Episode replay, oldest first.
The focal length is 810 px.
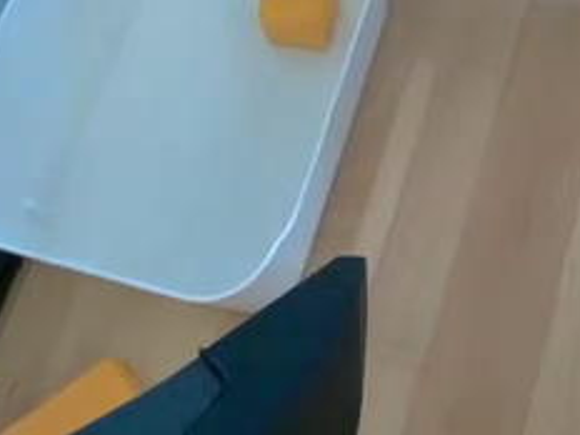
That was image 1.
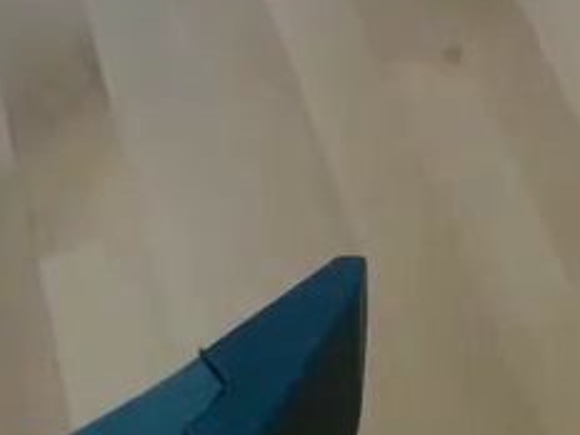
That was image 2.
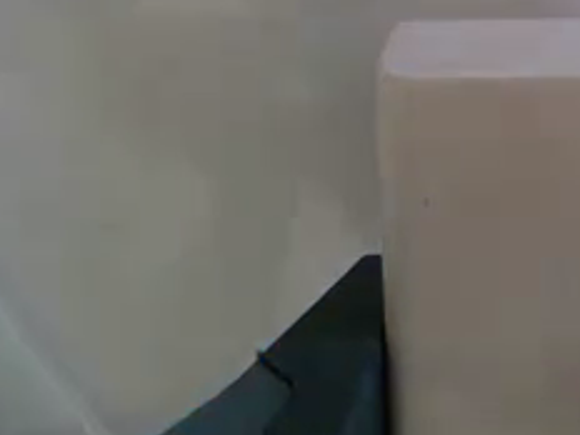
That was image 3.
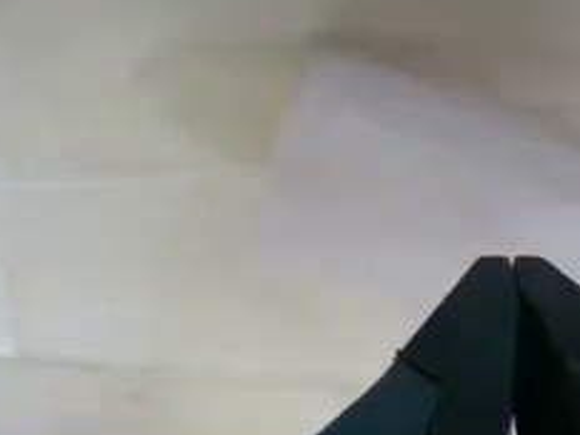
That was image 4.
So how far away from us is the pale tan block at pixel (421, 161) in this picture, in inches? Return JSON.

{"value_in": 5.8}

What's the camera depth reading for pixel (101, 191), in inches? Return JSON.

{"value_in": 6.3}

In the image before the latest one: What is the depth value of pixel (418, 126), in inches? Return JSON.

{"value_in": 2.7}

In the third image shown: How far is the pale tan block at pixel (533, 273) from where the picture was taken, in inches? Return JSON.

{"value_in": 2.8}

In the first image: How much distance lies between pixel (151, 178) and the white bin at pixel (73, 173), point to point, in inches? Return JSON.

{"value_in": 1.5}

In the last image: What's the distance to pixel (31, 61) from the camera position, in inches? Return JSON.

{"value_in": 5.8}

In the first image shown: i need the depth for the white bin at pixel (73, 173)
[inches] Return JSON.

{"value_in": 16.4}

